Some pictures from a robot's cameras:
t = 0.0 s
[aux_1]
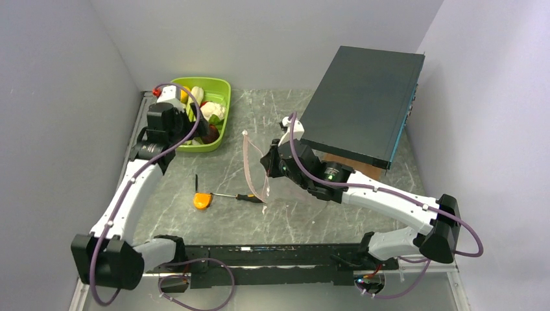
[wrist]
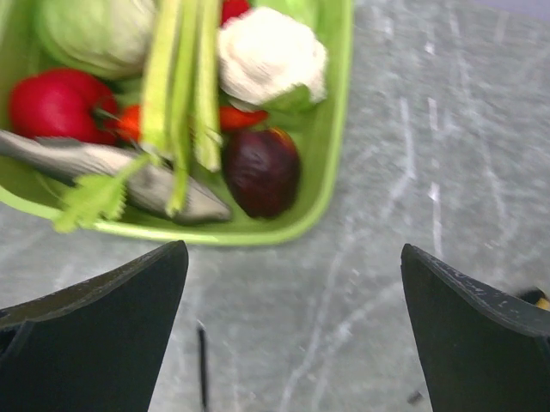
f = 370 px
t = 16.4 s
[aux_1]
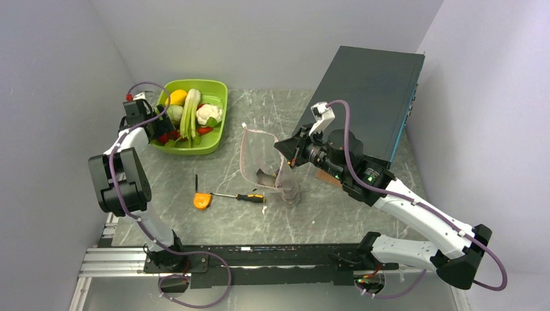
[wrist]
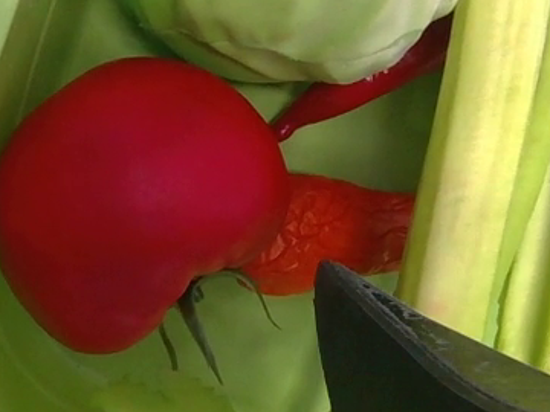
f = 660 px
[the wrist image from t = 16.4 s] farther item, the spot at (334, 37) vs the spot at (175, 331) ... spot at (175, 331)
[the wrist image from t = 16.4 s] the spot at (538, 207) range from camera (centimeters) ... 18
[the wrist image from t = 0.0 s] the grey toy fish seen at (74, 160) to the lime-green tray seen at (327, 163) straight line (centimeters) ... 20
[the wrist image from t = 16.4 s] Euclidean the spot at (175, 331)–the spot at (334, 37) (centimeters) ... 12
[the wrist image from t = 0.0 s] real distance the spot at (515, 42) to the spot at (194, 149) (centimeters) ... 48
